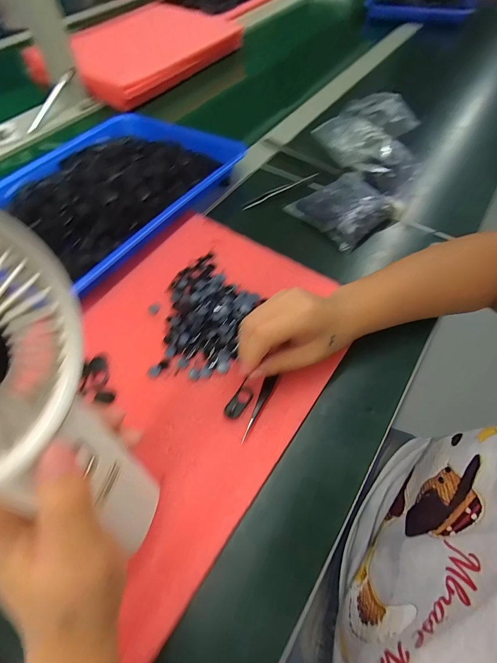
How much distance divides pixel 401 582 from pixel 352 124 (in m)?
0.538

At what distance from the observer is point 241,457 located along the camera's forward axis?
0.841 feet

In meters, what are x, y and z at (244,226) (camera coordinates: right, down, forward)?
(-0.005, -0.139, 0.434)

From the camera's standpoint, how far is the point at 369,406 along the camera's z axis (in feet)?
0.952

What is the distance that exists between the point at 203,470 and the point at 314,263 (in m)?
0.270

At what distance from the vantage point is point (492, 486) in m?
0.243

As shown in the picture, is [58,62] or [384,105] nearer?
[384,105]

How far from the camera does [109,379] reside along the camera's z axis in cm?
29.3

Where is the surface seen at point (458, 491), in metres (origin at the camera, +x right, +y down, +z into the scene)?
(0.169, 0.128, 0.264)

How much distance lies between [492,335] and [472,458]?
0.839ft

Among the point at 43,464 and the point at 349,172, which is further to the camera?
the point at 349,172

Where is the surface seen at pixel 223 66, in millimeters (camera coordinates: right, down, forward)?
(-59, -616, 766)

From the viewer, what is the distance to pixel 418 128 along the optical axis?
0.457 meters

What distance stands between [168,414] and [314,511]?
13.8 cm

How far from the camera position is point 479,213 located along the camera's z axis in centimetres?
99.0

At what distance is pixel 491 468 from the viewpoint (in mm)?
251

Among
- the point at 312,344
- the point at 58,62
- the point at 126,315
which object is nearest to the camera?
the point at 312,344

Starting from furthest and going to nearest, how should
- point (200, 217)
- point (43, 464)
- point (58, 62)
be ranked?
point (58, 62) > point (200, 217) > point (43, 464)

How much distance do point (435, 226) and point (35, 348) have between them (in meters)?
1.225

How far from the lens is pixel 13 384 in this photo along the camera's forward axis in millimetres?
118

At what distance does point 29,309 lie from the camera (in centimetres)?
12.3

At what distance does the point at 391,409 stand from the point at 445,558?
109mm

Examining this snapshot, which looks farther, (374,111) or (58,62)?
(58,62)
